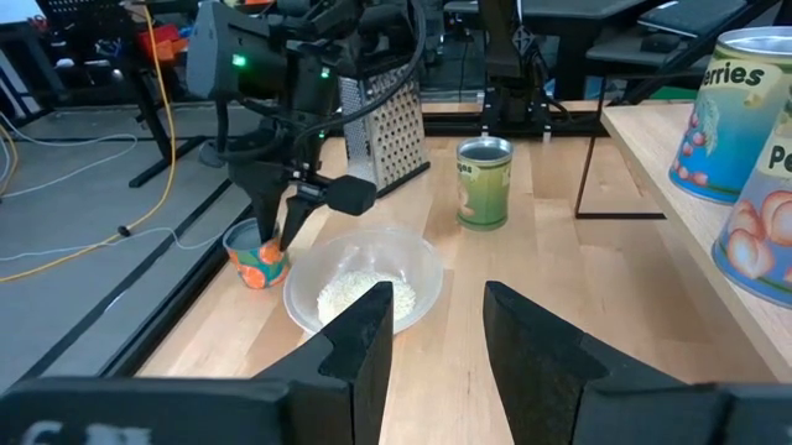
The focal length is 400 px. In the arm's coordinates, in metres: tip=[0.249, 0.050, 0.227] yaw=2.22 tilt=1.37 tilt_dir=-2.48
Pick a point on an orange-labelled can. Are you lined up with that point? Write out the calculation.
Orange-labelled can: pixel (254, 255)
Going straight down, the gripper lands: below the picture
Gap right in the picture ≈ -0.183 m
Gap up in the picture ≈ 0.273 m
Picture right, in the arm's axes = (cos(yaw), sin(yaw)) = (cos(2.22), sin(2.22)) = (-0.605, 0.797)
Picture up, in the arm's axes = (-sin(yaw), cos(yaw)) = (-0.797, -0.605)
Move = gap right · picture right + gap up · picture up = -0.183 · (-0.605, 0.797) + 0.273 · (-0.797, -0.605) = (-0.107, -0.311) m
Target = tip + move = (0.249, 0.050) + (-0.107, -0.311) = (0.142, -0.261) m
Length of the move = √((-0.107)² + (-0.311)²) = 0.329 m
Lined up (within 0.02 m)? 0.329 ≥ 0.02, so no
